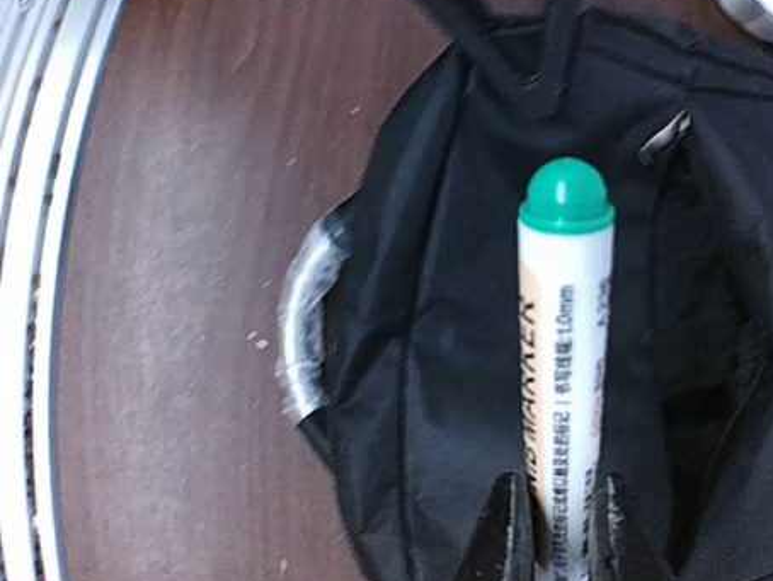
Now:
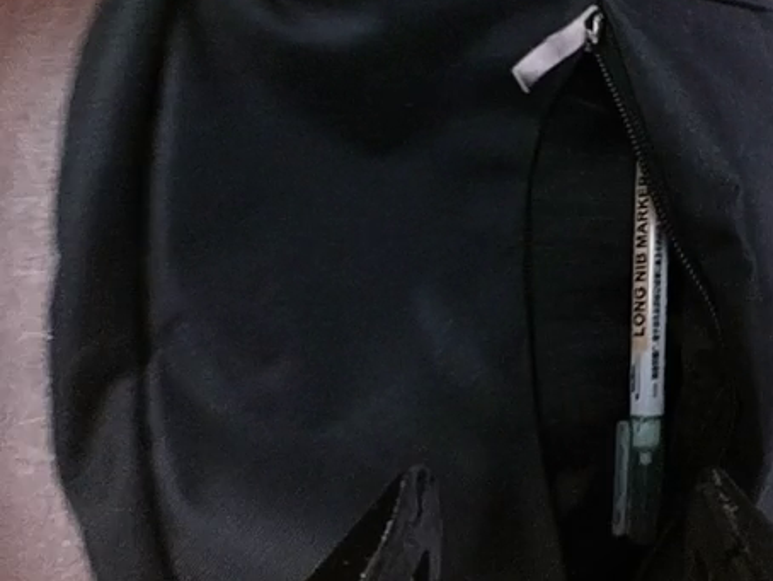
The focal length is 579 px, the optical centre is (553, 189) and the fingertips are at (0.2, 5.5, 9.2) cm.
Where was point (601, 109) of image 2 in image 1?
[690, 178]
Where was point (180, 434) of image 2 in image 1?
[428, 377]
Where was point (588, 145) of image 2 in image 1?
[690, 203]
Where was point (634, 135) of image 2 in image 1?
[704, 193]
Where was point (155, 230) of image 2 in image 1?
[426, 245]
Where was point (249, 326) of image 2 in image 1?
[479, 311]
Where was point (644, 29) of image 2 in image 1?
[711, 122]
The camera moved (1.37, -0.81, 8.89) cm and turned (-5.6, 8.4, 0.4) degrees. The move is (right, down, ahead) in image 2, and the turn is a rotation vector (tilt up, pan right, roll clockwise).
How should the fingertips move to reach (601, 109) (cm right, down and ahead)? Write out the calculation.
Same point in image 1: (690, 178)
Lens distortion: too large to triangulate
Depth by eye ≈ 17.9 cm
Right of the camera = (x − centre x) × depth ÷ focal length = (601 − 553) × 17.9 ÷ 579 = 1.5 cm
Down from the camera = (y − centre y) × depth ÷ focal length = (109 − 189) × 17.9 ÷ 579 = -2.5 cm
Offset = (right, down, depth) − fingertips = (1.5, -2.5, 17.9) − (0.2, 5.5, 9.2) = (1.3, -8.0, 8.7) cm
Between the fingers? no
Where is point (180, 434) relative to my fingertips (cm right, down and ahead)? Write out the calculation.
Same point in image 1: (428, 377)
Lens distortion: too large to triangulate
Depth by eye ≈ 11.7 cm
Right of the camera ≈ -9.5 cm
Down from the camera ≈ 6.3 cm
Offset = (right, down, depth) − fingertips = (-9.5, 6.3, 11.7) − (0.2, 5.5, 9.2) = (-9.7, 0.8, 2.5) cm
Between the fingers? no
